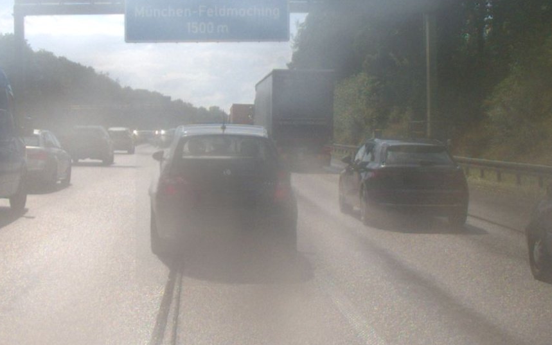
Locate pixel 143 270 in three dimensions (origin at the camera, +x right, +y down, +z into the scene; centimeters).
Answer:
(-148, 104, 1156)

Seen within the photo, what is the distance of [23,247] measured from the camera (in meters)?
13.2

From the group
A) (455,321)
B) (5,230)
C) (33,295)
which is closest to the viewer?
(455,321)

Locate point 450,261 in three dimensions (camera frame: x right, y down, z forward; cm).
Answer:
(207, 100, 1245)

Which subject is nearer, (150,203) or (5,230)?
(150,203)

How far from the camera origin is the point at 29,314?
8.56 metres

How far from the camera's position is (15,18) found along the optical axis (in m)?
49.7

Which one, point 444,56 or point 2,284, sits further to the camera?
point 444,56

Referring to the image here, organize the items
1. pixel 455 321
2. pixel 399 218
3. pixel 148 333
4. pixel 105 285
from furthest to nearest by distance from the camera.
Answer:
pixel 399 218 → pixel 105 285 → pixel 455 321 → pixel 148 333

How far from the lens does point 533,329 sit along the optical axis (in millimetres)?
8388

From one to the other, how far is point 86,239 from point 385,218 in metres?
5.21

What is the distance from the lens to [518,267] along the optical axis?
11965 mm

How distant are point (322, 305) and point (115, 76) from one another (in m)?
41.8

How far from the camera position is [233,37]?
165 ft

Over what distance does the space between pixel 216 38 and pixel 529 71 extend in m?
14.8

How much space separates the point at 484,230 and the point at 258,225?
6308mm

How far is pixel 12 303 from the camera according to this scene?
29.8 feet

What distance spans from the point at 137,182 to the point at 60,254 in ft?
5.93

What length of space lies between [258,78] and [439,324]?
34480mm

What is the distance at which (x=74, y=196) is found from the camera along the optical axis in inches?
924

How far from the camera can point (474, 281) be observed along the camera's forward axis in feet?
35.5

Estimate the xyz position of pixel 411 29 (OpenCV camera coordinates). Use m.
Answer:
(7.86, -7.96, 60.48)

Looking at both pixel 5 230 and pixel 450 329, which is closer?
pixel 450 329
